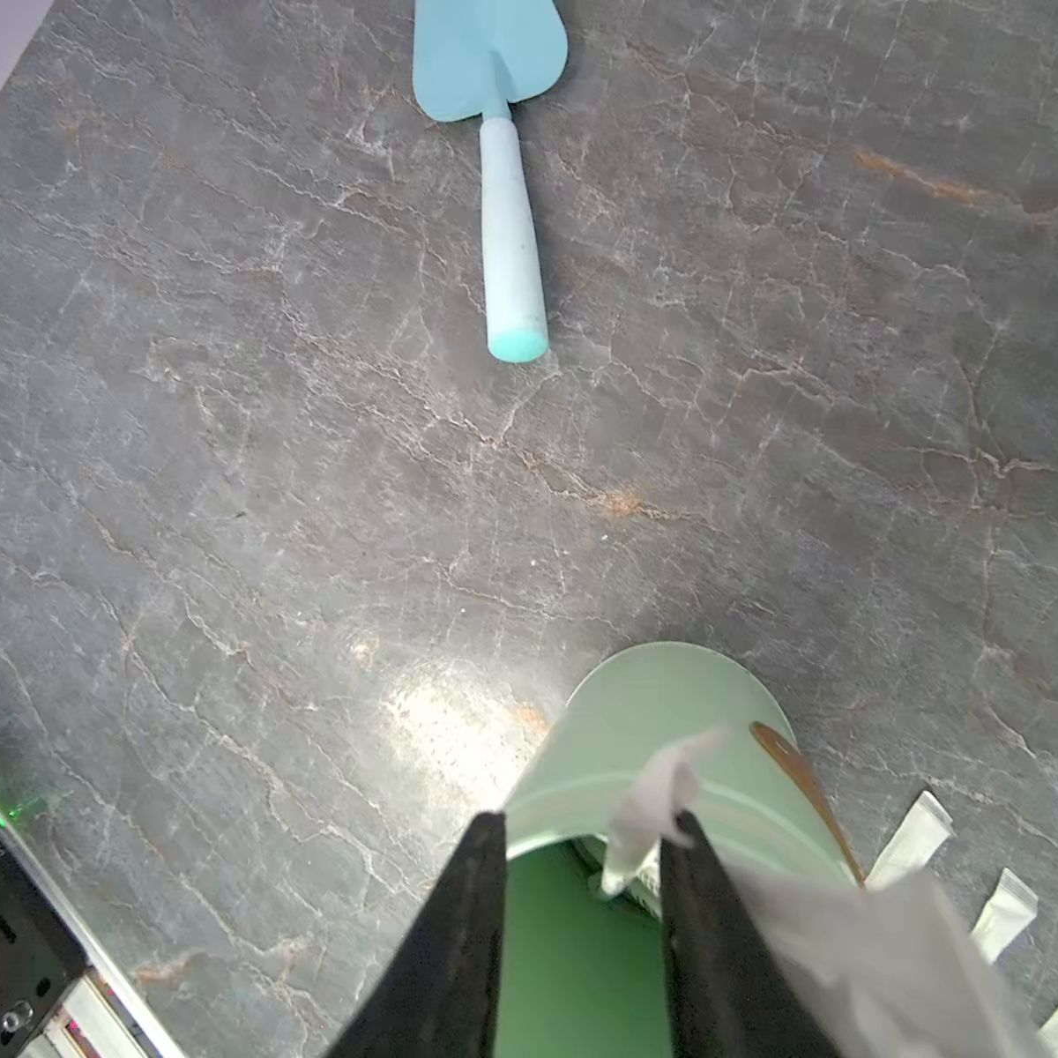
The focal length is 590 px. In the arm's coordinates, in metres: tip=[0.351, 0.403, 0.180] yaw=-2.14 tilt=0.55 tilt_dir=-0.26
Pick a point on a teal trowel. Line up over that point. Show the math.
Teal trowel: pixel (487, 46)
Where the gripper would land: (594, 811)
Offset right in the image ~ -0.073 m
Offset up in the image ~ 0.256 m
Image right, in the arm's axes = (cos(yaw), sin(yaw)) = (cos(-2.14), sin(-2.14)) = (-0.539, -0.842)
Image up, in the arm's axes = (-sin(yaw), cos(yaw)) = (0.842, -0.539)
Move = offset right * image right + offset up * image up = -0.073 * (-0.539, -0.842) + 0.256 * (0.842, -0.539) = (0.255, -0.077) m
New position = tip + move = (0.351, 0.403) + (0.255, -0.077) = (0.606, 0.326) m
Distance to move = sqrt(0.255**2 + (-0.077)**2) = 0.266 m
Lined up to begin with (within 0.02 m)? 0.266 >= 0.02, so no
